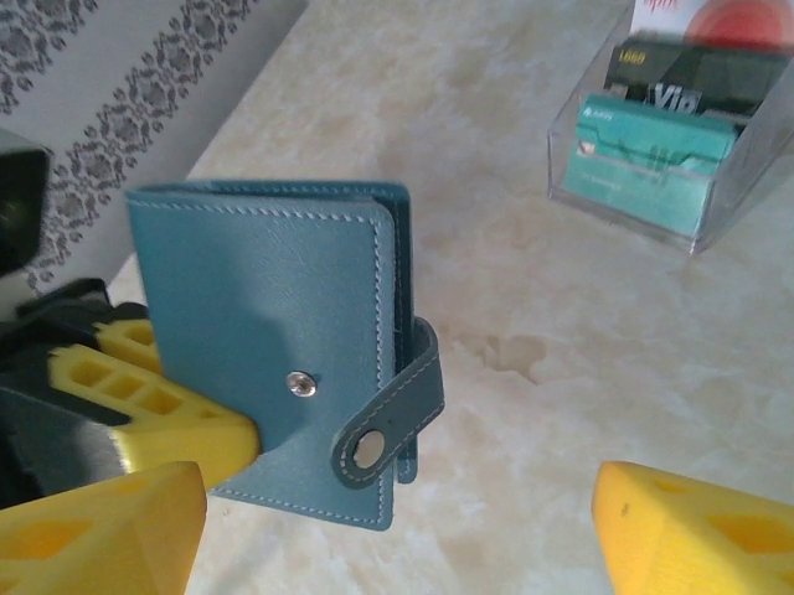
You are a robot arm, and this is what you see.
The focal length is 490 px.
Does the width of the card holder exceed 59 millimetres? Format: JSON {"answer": true}
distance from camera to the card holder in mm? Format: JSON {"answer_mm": 132}
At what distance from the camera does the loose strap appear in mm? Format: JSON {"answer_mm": 128}
